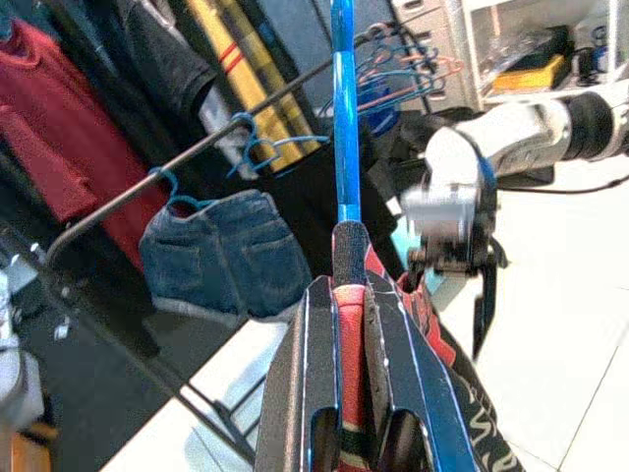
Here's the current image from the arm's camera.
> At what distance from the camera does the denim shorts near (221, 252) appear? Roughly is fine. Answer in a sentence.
The denim shorts near (221, 252) has a depth from the camera of 837 millimetres.
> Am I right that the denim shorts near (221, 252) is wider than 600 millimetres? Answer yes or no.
no
